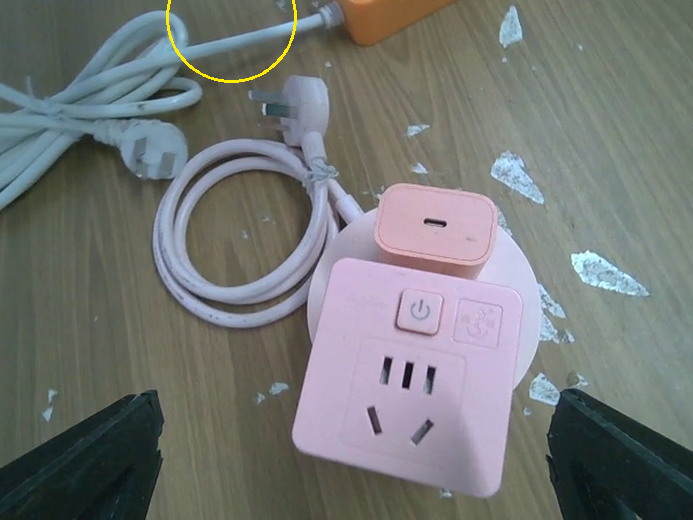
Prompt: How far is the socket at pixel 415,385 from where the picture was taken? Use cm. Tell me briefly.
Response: About 12.9 centimetres.

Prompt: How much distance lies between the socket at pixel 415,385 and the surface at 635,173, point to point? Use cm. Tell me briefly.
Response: About 18.2 centimetres apart.

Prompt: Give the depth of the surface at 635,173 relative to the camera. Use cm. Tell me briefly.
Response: About 22.9 centimetres from the camera.

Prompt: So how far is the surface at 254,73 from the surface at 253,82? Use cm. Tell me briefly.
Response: Best guess: 0.7 centimetres.

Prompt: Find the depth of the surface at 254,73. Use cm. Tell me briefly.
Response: It's about 28.2 centimetres away.

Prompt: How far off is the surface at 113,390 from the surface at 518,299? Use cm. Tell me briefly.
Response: Around 20.7 centimetres, point to point.

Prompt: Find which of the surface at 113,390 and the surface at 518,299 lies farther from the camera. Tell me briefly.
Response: The surface at 113,390 is further.

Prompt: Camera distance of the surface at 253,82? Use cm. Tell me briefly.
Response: Approximately 28.0 centimetres.

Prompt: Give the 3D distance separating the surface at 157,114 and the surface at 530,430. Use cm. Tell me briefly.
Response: My estimate is 27.5 centimetres.

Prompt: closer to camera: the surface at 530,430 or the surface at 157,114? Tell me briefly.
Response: The surface at 530,430 is nearer.

